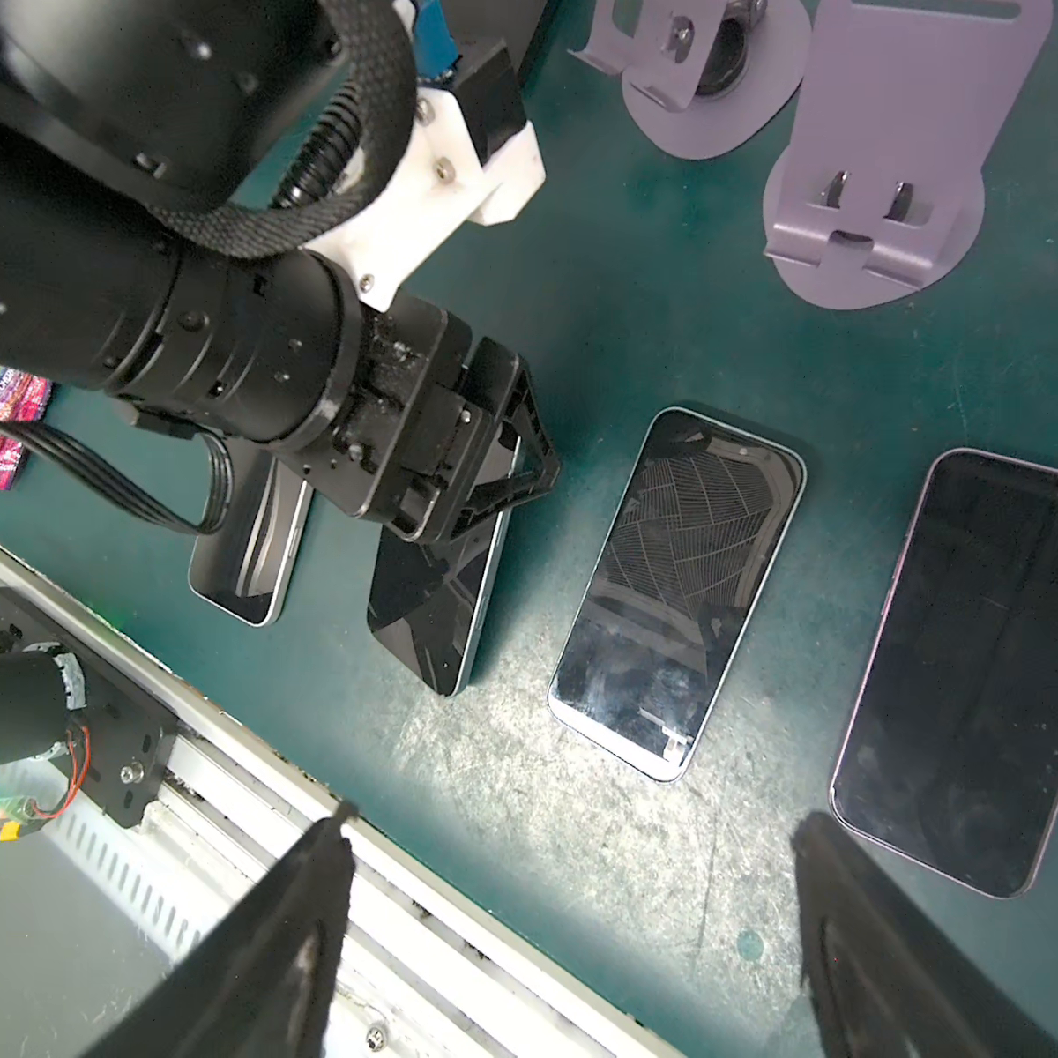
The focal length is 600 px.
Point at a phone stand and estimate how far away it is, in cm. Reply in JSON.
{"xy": [915, 78], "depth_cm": 17.0}
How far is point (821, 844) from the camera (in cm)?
8.5
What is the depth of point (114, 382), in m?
0.139
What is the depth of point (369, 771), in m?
0.317
